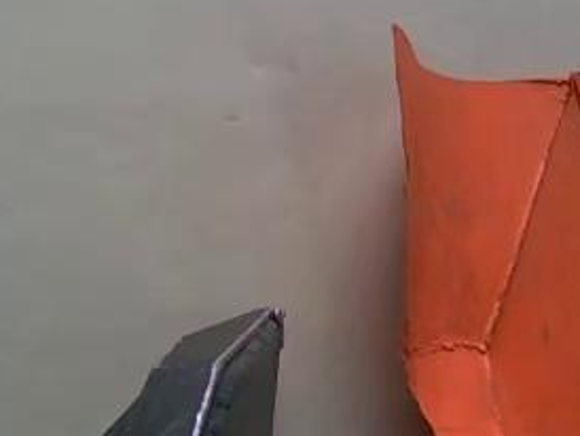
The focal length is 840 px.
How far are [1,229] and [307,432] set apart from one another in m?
0.044

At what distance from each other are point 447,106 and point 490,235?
0.102 feet

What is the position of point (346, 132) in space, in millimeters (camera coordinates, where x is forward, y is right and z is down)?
(133, 9, -13)

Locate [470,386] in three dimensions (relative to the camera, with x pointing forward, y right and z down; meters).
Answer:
(0.112, 0.025, 0.023)

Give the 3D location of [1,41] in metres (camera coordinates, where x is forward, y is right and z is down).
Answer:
(0.112, -0.035, -0.022)

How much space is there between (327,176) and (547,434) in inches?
1.97

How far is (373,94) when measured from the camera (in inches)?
5.49

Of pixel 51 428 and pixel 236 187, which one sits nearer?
pixel 51 428

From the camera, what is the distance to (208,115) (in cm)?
12.2

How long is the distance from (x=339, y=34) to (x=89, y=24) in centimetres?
4.1

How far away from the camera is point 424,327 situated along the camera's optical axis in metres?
0.118

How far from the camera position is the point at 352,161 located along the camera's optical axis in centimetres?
13.1

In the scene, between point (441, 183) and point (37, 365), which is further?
point (441, 183)

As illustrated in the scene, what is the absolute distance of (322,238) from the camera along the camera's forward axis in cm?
12.3

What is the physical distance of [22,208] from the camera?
0.104 m

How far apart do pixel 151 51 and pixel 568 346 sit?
0.075 metres

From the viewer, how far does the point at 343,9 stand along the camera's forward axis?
143 millimetres

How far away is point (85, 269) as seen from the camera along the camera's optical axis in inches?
4.13

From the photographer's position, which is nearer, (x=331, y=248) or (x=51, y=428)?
(x=51, y=428)

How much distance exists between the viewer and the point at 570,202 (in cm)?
14.0
